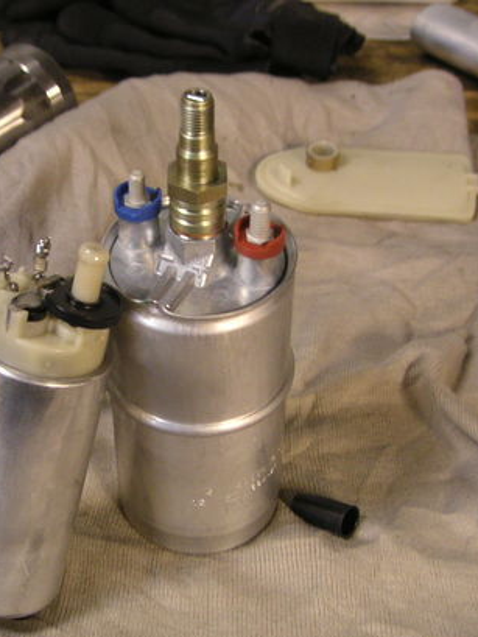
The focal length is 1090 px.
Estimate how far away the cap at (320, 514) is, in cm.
39.8
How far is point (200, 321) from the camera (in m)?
0.324
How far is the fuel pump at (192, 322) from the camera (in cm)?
35.5
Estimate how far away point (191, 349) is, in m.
0.324
